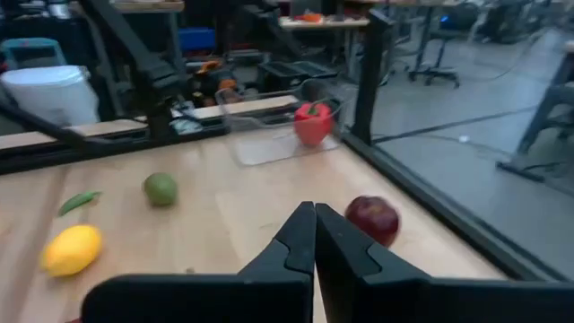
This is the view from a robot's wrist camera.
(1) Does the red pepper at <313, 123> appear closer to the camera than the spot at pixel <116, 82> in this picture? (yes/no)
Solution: Yes
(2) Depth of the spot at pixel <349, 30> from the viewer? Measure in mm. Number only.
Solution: 3582
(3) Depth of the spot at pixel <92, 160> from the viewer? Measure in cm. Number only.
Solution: 58.0
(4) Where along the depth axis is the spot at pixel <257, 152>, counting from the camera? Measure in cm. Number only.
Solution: 59.1
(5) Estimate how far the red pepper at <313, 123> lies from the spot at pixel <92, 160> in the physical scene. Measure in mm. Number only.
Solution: 448
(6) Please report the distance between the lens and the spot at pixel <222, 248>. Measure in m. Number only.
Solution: 0.395
